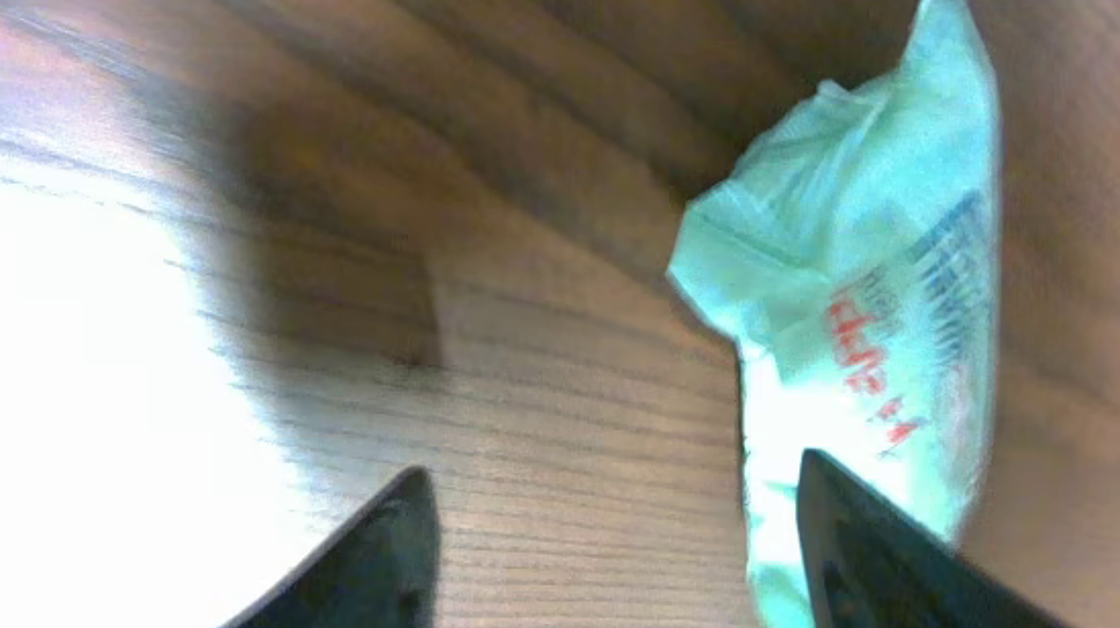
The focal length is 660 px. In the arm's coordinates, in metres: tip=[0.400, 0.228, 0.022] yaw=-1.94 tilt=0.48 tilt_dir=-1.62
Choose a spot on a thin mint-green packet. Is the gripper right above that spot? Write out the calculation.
Thin mint-green packet: pixel (837, 253)
Spot straight below the gripper: (520, 414)
Offset right in the image ≈ 0.049 m
Offset up in the image ≈ 0.031 m
Image right, in the arm's axes = (cos(yaw), sin(yaw)) = (cos(-1.94), sin(-1.94)) = (-0.361, -0.933)
Image up, in the arm's axes = (-sin(yaw), cos(yaw)) = (0.933, -0.361)
Move = offset right × image right + offset up × image up = 0.049 × (-0.361, -0.933) + 0.031 × (0.933, -0.361) = (0.011, -0.057) m
Target = tip + move = (0.400, 0.228) + (0.011, -0.057) = (0.411, 0.171) m
Distance to move = √(0.011² + (-0.057)²) = 0.058 m
Lined up (within 0.02 m)? 0.058 ≥ 0.02, so no
